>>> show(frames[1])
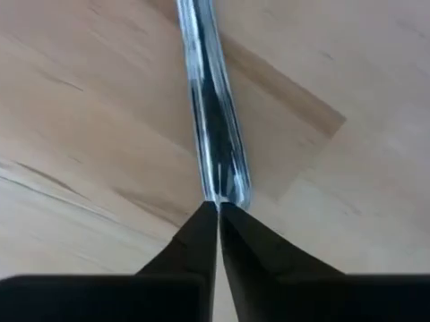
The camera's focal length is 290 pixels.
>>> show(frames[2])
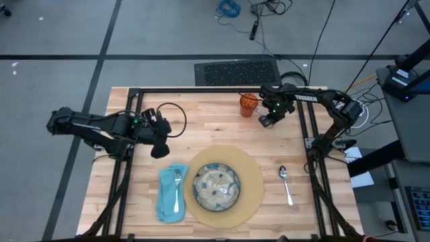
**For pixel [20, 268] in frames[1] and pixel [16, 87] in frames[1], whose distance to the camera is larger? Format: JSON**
{"answer": "pixel [20, 268] in frames[1]"}

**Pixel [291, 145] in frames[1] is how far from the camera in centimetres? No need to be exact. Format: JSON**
{"answer_cm": 12}

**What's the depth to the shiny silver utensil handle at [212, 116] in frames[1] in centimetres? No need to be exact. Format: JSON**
{"answer_cm": 11}

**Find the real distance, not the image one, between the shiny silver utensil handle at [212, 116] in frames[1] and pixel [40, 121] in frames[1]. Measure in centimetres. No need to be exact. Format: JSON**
{"answer_cm": 7}

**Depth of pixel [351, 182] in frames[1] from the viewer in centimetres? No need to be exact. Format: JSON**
{"answer_cm": 13}

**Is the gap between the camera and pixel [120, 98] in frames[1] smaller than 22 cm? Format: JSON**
{"answer": true}

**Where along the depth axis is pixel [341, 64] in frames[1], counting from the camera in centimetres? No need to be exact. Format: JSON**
{"answer_cm": 11}

